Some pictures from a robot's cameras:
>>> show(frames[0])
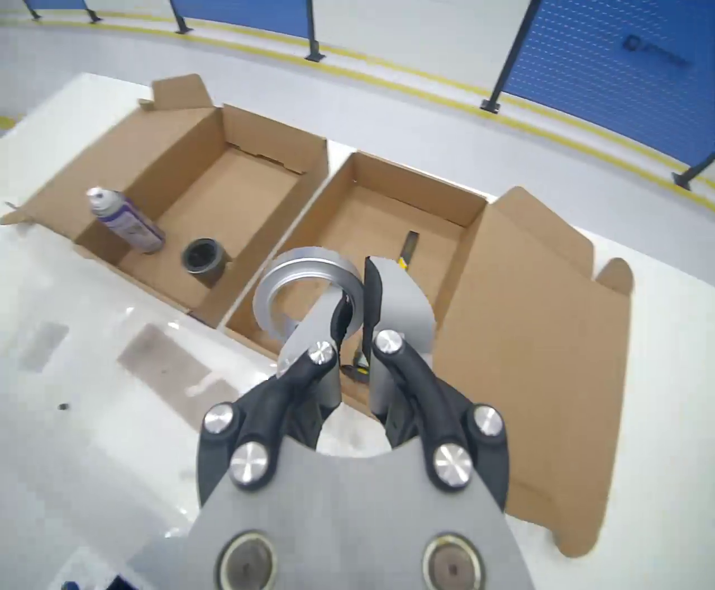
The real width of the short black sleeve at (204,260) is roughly 5.6 cm.
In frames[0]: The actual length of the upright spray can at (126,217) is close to 11.3 cm.
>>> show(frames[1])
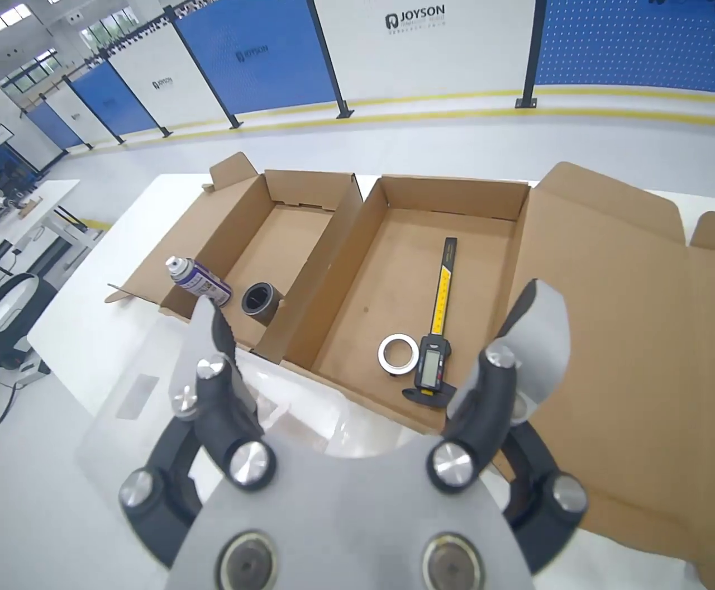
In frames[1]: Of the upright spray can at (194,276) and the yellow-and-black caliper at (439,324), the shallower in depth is the yellow-and-black caliper.
